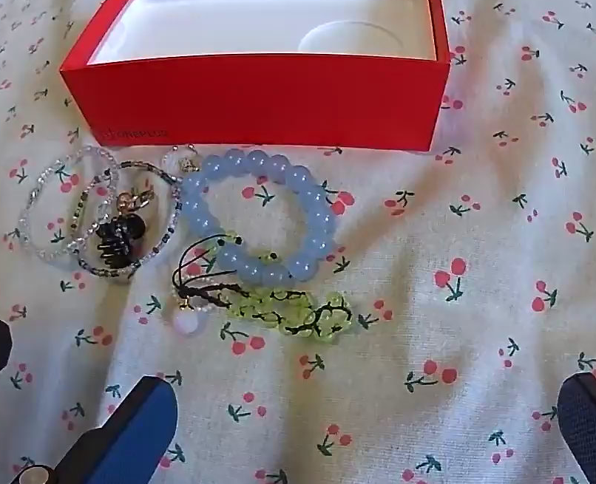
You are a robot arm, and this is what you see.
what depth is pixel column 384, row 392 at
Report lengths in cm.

Roughly 16.1 centimeters

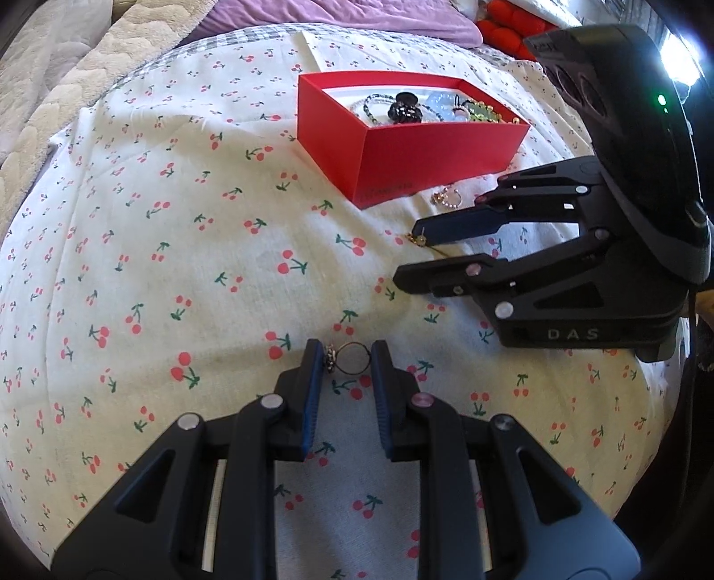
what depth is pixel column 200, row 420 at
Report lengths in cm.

Roughly 6.5 centimeters

